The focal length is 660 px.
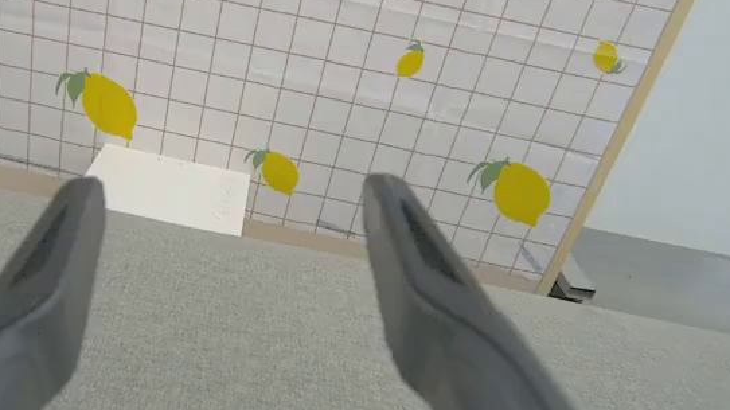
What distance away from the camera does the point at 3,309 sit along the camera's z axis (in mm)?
76

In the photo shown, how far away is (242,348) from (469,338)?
0.273 meters

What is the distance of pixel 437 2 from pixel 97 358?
0.675 m

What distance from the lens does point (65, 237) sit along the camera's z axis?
8.8 centimetres

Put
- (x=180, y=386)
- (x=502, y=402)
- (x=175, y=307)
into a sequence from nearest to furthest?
1. (x=502, y=402)
2. (x=180, y=386)
3. (x=175, y=307)

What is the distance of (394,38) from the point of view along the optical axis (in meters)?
0.866

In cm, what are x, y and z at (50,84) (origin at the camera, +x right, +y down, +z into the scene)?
(-43.8, -17.1, 84.6)

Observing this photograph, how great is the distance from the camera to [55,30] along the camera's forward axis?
0.808m

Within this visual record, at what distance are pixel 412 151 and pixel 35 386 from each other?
0.886 metres

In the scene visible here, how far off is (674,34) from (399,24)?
33.9cm

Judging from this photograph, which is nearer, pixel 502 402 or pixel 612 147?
pixel 502 402

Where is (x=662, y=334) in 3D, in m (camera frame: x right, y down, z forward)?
(0.191, 0.083, 0.490)

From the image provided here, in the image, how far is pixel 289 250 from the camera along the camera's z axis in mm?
450

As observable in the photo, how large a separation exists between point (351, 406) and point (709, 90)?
40.37 inches

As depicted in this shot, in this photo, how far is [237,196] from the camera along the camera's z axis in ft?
2.895

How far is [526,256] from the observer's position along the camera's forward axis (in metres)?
1.057

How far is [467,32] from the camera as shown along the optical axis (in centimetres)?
87.3

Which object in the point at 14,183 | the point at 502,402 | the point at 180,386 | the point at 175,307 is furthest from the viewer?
the point at 14,183

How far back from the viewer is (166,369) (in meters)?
0.309

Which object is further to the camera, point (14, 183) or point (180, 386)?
point (14, 183)

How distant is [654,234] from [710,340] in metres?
0.837

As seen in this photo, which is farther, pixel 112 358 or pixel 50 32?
pixel 50 32

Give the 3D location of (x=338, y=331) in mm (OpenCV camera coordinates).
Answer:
(-16, 69, 376)
